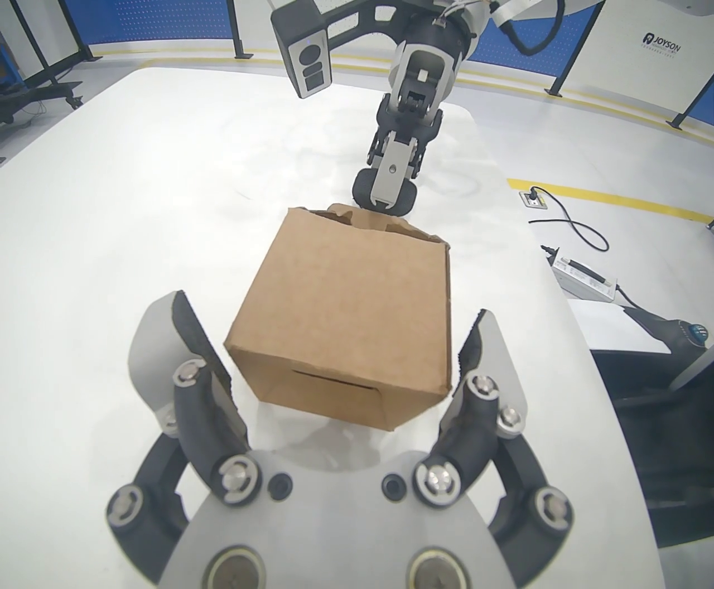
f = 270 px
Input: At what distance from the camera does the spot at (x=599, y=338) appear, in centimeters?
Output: 49.0 cm
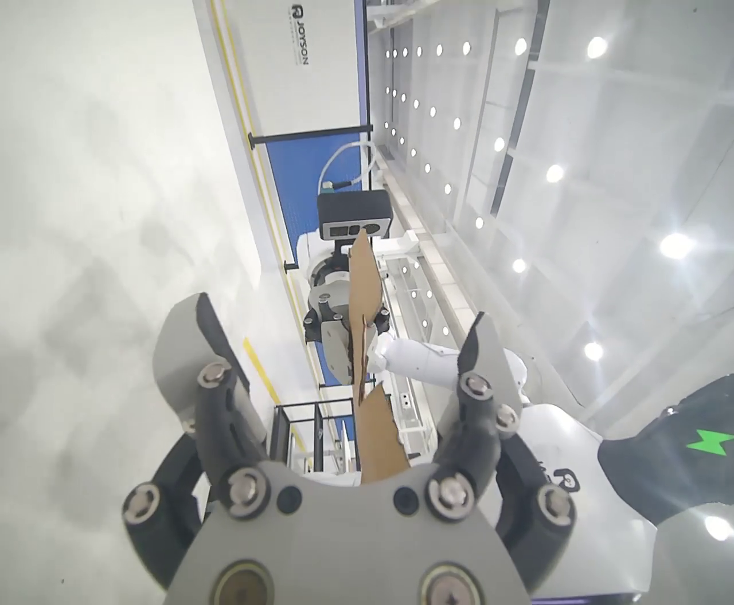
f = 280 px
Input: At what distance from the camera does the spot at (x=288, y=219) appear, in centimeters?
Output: 322.0 cm
